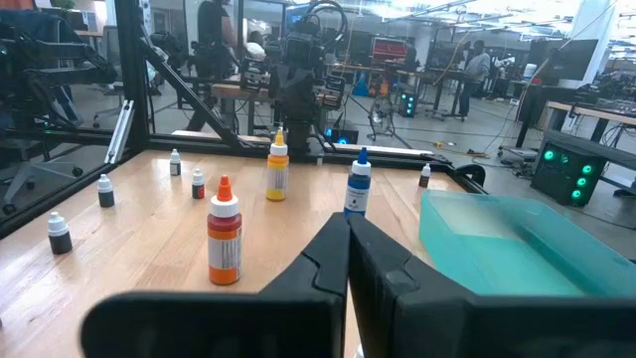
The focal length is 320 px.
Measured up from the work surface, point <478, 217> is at 23 millimetres.
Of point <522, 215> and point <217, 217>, point <217, 217> is higher.
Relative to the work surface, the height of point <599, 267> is 37 millimetres.
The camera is 242 millimetres above the work surface.
